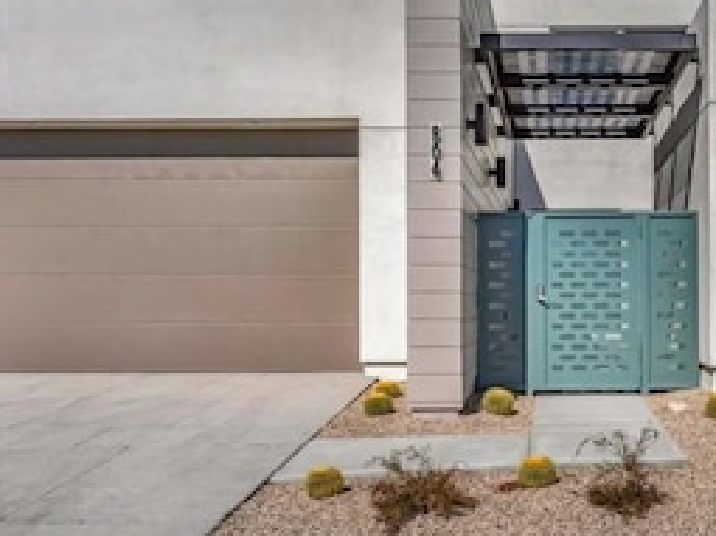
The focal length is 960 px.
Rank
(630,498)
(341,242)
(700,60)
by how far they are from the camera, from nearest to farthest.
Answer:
(630,498)
(700,60)
(341,242)

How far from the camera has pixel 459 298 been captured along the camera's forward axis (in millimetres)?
10472

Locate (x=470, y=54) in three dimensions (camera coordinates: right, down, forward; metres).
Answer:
(1.36, -2.53, 11.51)

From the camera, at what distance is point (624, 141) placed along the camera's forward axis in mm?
17251

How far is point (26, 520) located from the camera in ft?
23.0

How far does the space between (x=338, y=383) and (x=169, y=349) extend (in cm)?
298

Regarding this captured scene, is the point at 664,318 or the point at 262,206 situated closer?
the point at 664,318

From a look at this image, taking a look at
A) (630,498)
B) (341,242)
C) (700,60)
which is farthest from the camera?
(341,242)

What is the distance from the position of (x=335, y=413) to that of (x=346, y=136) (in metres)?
5.34

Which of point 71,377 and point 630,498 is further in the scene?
point 71,377

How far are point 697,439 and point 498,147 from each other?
25.0ft

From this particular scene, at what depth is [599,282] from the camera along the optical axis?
11.8 meters

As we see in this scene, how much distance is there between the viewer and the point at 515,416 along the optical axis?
34.2 ft

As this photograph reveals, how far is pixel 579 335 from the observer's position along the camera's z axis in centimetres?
1189

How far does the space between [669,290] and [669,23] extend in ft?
26.9

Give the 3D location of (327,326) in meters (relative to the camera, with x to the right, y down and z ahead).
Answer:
(-0.41, 0.89, 14.76)

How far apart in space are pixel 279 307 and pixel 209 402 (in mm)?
3016

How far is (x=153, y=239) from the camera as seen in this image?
15.4 meters

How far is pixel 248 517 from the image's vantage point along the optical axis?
680 cm

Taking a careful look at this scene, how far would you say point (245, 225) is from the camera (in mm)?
15098

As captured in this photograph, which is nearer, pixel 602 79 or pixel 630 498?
pixel 630 498

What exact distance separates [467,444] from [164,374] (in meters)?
7.54

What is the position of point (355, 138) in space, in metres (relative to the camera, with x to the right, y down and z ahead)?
(0.02, -1.93, 14.84)
